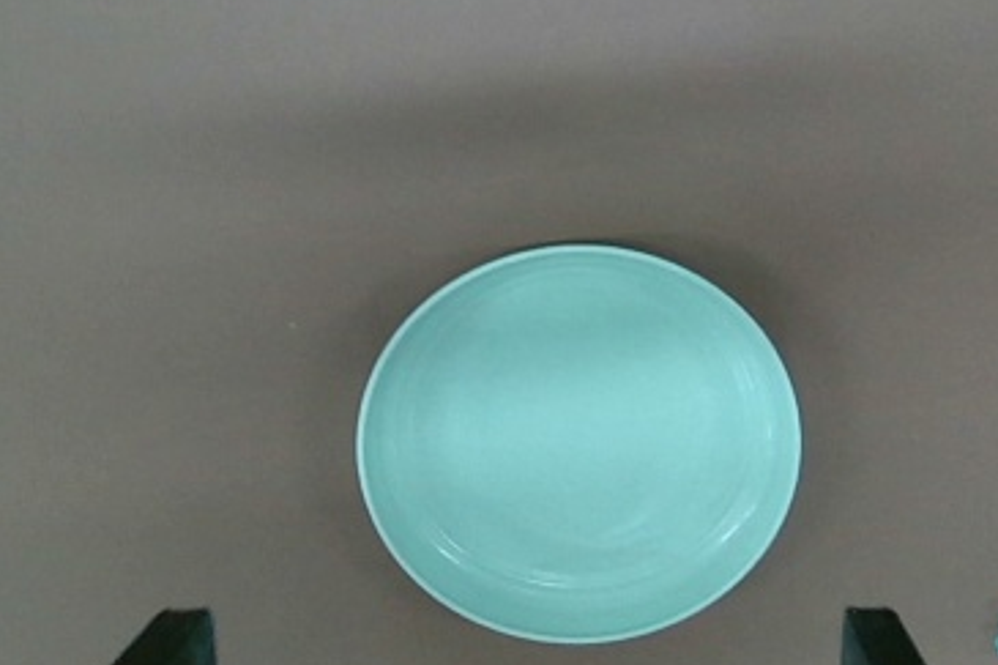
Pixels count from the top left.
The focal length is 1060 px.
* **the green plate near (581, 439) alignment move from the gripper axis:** 1 mm to the right and 64 mm down
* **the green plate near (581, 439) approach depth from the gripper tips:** 326 mm
